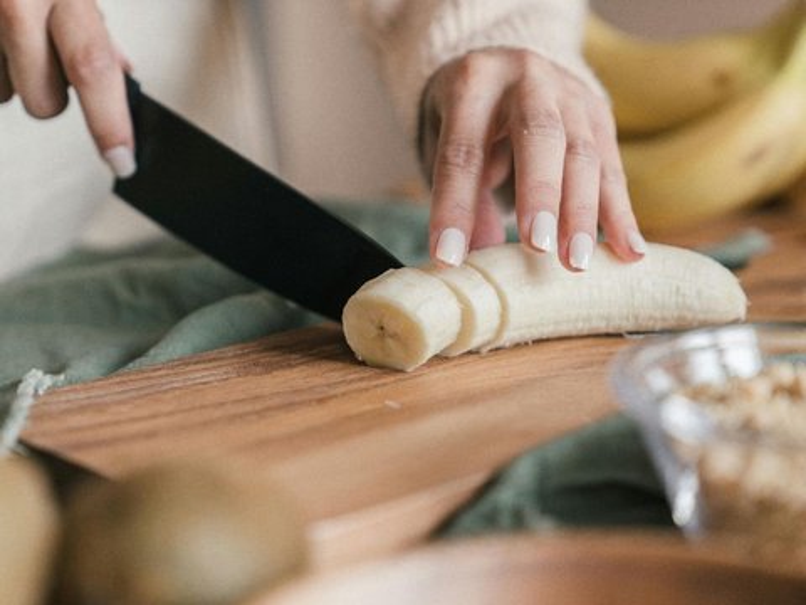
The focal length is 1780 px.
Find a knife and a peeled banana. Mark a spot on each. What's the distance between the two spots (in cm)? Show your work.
Knife: pixel (242, 214), depth ≈ 65.2 cm
Peeled banana: pixel (531, 301), depth ≈ 61.4 cm
Offset across the image ≈ 10.8 cm
Depth offset = 65.2 − 61.4 = 3.8 cm
Total distance = √(offset across the image² + depth offset²) = √(10.8² + 3.8²) = 11.4 cm
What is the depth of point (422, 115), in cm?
75.0
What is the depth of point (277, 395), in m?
0.574
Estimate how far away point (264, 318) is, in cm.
66.3
